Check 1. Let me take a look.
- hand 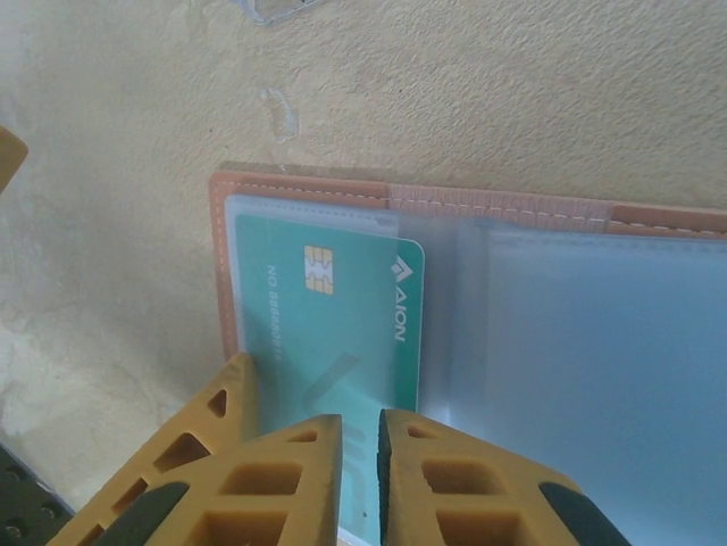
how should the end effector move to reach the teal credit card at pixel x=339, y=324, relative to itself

0.2 inches left, 0.5 inches up, 0.8 inches forward

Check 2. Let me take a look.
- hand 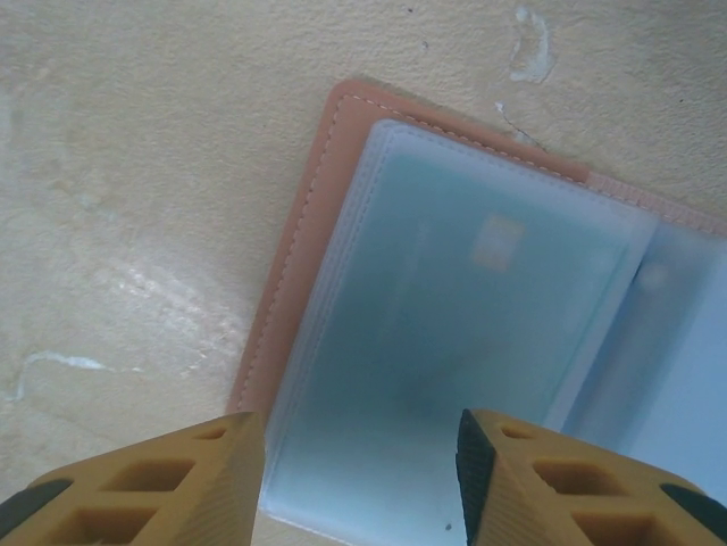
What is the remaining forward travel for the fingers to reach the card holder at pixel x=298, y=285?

~1.0 inches

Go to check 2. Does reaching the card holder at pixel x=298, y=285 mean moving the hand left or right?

left

